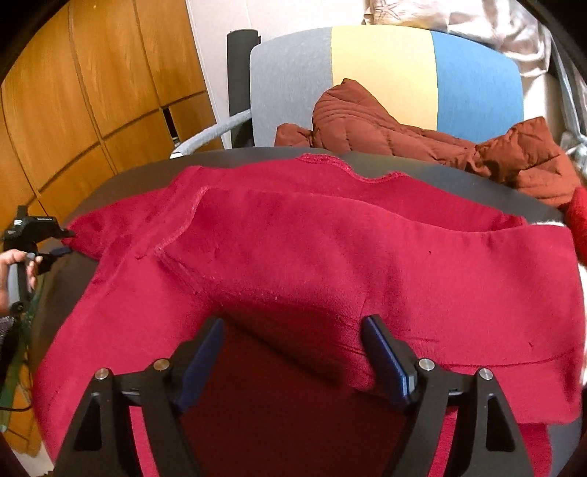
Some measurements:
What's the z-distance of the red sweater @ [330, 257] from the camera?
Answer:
13.7 cm.
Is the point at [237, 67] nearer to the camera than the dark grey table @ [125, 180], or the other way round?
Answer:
The dark grey table @ [125, 180].
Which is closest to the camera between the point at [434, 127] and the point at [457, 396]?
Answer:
The point at [457, 396].
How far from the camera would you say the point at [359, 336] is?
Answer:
10.9 cm.
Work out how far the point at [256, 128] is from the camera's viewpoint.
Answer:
87.6 cm.
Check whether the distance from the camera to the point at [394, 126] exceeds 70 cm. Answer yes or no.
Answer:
No.
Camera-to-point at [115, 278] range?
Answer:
16.8 cm.
